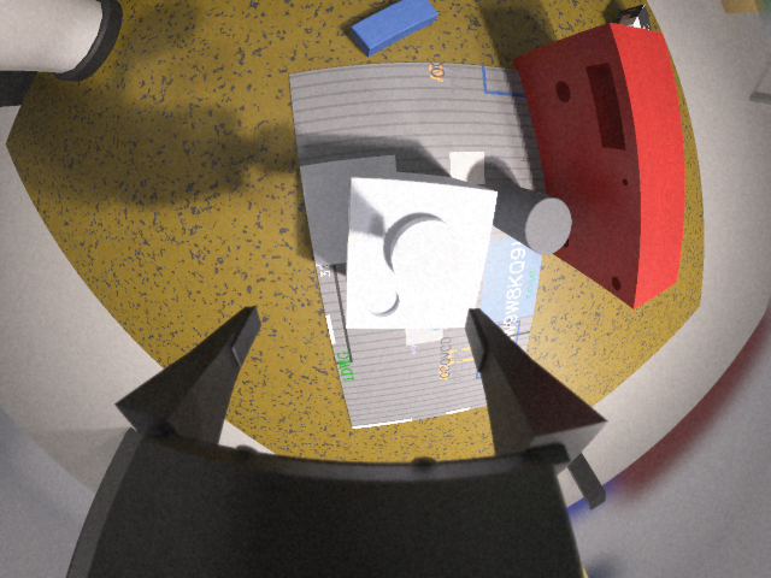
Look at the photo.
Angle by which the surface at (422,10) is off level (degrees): 0°
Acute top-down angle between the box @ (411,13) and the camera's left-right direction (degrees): 35°
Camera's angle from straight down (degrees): 27°
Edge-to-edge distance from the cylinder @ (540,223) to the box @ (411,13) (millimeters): 143 mm
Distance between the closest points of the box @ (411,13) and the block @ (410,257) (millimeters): 89 mm
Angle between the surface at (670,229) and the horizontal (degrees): 0°
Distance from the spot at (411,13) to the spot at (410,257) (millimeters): 174 mm
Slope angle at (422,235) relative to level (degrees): 0°
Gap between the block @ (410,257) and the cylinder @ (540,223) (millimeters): 33 mm
